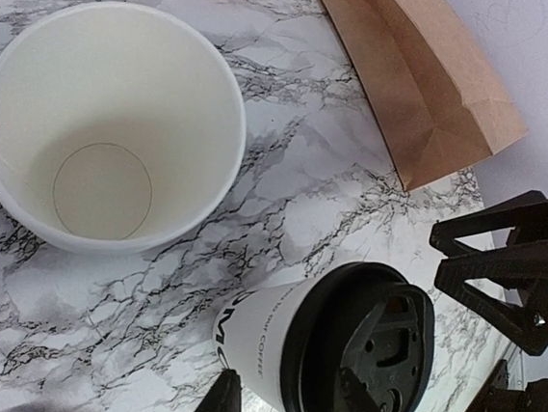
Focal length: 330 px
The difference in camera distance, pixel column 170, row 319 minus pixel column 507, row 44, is -0.239 metres.
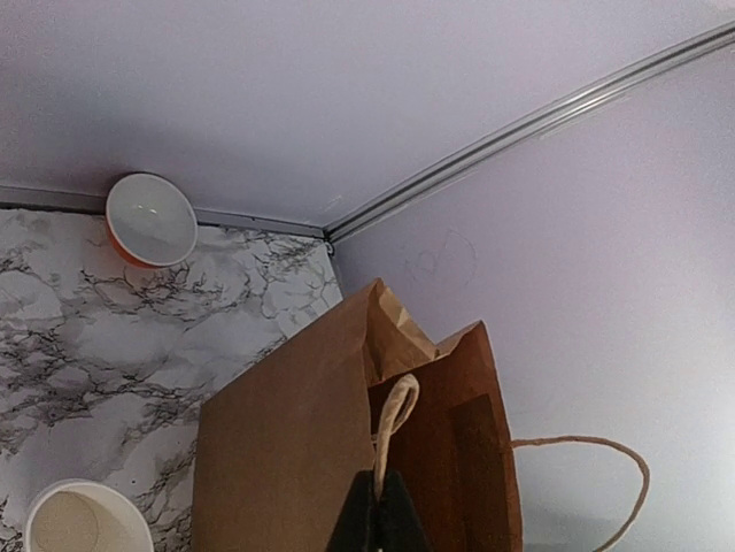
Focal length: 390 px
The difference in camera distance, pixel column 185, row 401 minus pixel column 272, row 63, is 0.059 metres.
